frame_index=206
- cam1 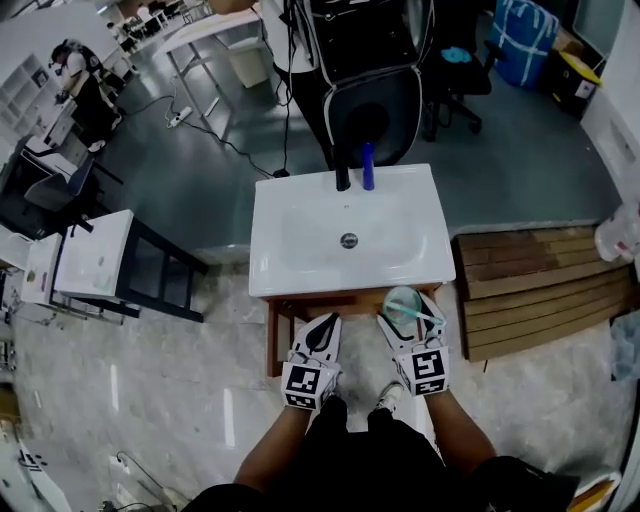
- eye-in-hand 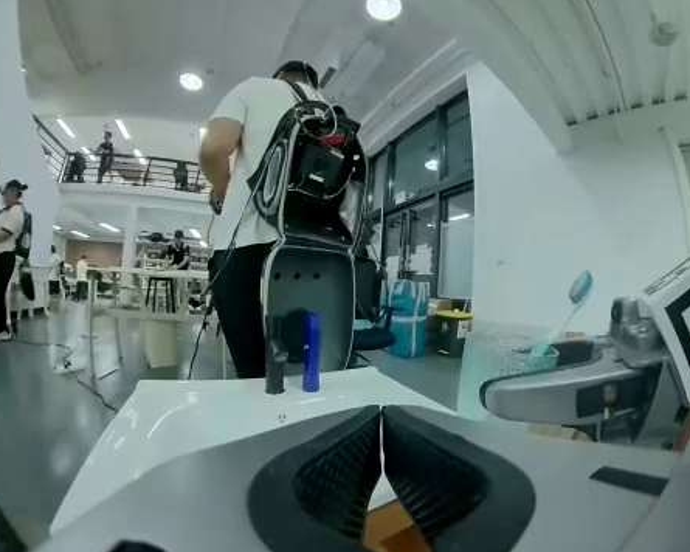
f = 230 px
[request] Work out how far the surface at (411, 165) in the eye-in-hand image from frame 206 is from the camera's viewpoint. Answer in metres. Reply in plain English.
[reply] It's about 4.54 meters away.
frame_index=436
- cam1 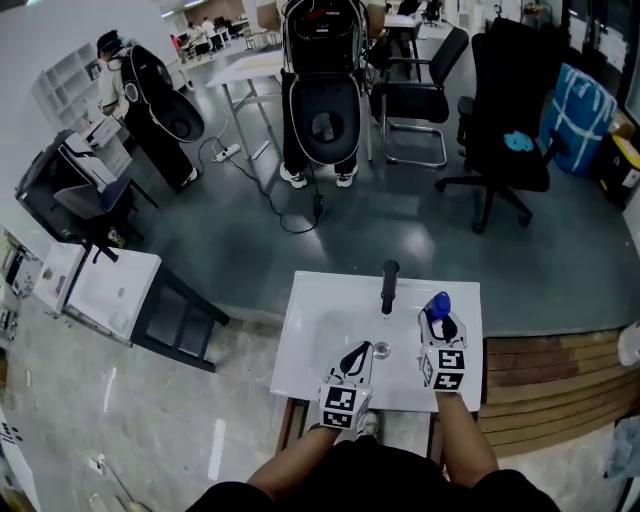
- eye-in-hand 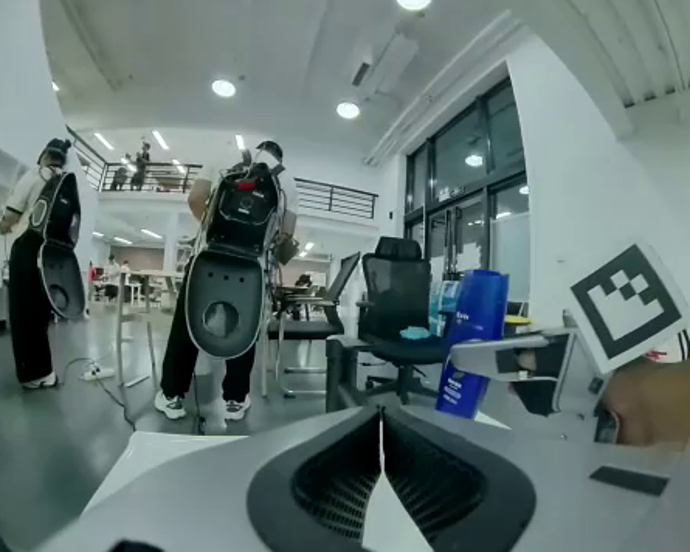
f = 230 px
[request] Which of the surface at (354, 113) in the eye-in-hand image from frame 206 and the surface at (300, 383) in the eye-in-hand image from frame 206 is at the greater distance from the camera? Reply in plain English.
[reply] I'd go with the surface at (354, 113) in the eye-in-hand image from frame 206.
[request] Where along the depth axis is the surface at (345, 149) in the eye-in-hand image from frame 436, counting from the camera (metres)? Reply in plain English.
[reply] It's about 6.21 meters away.
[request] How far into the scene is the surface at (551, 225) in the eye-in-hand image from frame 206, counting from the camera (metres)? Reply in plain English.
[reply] The surface at (551, 225) in the eye-in-hand image from frame 206 sits about 1.85 meters away.
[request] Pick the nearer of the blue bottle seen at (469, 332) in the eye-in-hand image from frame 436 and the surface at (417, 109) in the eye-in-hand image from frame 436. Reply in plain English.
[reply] Should be the blue bottle seen at (469, 332) in the eye-in-hand image from frame 436.
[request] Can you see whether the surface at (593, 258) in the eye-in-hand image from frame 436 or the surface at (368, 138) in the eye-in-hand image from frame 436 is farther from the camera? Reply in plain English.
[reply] The farther one is the surface at (368, 138) in the eye-in-hand image from frame 436.
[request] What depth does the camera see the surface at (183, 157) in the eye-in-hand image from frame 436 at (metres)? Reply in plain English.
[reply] About 5.21 meters.
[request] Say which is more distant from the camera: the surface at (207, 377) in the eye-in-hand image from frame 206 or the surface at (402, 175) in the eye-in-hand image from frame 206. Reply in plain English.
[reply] The surface at (402, 175) in the eye-in-hand image from frame 206, I'd say.
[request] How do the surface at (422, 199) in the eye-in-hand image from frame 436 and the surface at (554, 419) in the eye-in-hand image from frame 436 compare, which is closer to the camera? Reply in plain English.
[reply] the surface at (554, 419) in the eye-in-hand image from frame 436
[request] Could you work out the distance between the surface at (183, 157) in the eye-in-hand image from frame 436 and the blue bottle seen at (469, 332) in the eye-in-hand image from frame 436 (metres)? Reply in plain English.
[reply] About 7.29 meters, straight-line.
